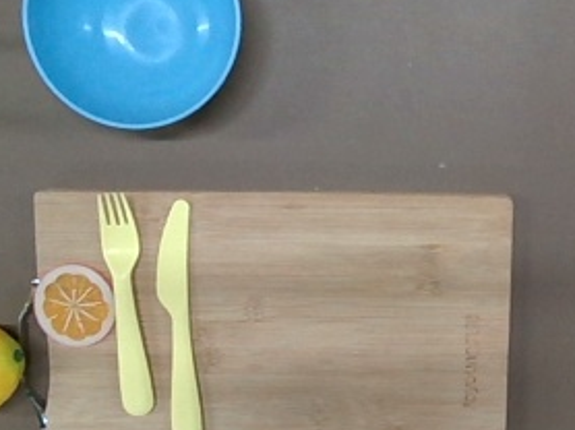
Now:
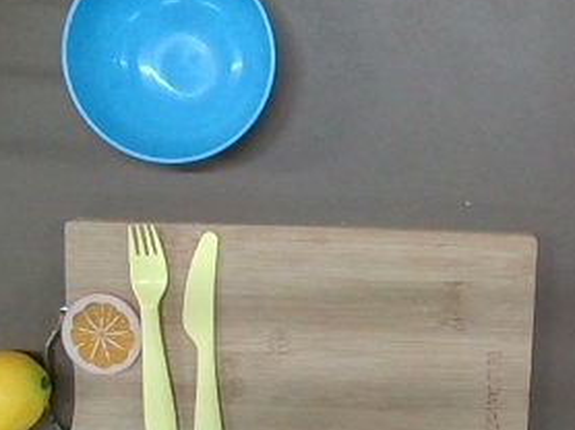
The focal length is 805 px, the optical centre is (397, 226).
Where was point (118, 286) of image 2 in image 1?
[90, 256]
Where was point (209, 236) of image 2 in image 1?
[180, 204]
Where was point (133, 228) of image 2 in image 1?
[102, 197]
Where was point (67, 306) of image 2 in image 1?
[38, 279]
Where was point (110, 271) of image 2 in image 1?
[81, 242]
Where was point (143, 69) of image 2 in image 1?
[108, 34]
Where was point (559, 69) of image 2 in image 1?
[532, 26]
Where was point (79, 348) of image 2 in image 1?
[52, 320]
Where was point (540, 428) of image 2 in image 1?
[520, 392]
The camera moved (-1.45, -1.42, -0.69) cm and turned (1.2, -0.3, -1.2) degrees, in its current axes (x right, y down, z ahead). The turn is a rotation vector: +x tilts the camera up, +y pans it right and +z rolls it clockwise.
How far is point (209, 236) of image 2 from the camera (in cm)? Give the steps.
Match in image 1: (180, 204)
Lens distortion: small
Without the rotation = (180, 204) rotated by (-1.2, 0.3, 1.2) degrees = (185, 216)
Parallax in x = 185 − 209 = -24 px
Pixels from centre = 185 − 397 = -212 px
Depth = (focal length × move right − pixels from centre × move ahead) / parallax = (805 × (-1.45) − (-212) × (-0.69)) / (-24) = (-1167.25 − 146.28) / (-24) = -1313.53 / (-24) = 54.7 cm
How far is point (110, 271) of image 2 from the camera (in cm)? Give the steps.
Match in image 1: (81, 242)
Lens distortion: small
Without the rotation = (81, 242) rotated by (-1.2, 0.3, 1.2) degrees = (85, 252)
Parallax in x = 85 − 110 = -25 px
Pixels from centre = 85 − 397 = -312 px
Depth = (focal length × move right − pixels from centre × move ahead) / parallax = (805 × (-1.45) − (-312) × (-0.69)) / (-25) = (-1167.25 − 215.28) / (-25) = -1382.53 / (-25) = 55.3 cm
